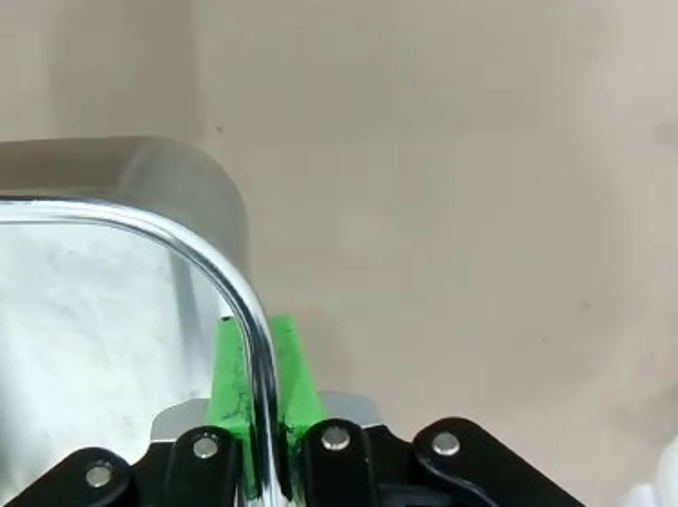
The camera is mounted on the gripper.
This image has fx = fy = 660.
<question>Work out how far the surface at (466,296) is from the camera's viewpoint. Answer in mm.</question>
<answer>From the lens, the surface at (466,296) is about 317 millimetres away.</answer>
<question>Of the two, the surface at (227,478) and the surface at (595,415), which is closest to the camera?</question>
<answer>The surface at (227,478) and the surface at (595,415) differ in depth, and the closer of them is the surface at (227,478).</answer>
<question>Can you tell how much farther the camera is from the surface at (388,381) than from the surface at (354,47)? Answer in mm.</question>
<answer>The depth offset of the surface at (388,381) relative to the surface at (354,47) is 71 millimetres.</answer>
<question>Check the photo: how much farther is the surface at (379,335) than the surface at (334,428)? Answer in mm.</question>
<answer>The additional distance from the camera to the surface at (379,335), beyond the surface at (334,428), is 220 millimetres.</answer>
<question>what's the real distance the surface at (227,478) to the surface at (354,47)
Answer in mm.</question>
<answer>The surface at (227,478) and the surface at (354,47) sit about 214 millimetres from each other.</answer>
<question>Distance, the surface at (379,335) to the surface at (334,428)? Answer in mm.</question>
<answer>As the crow flies, the surface at (379,335) to the surface at (334,428) is 221 millimetres.</answer>
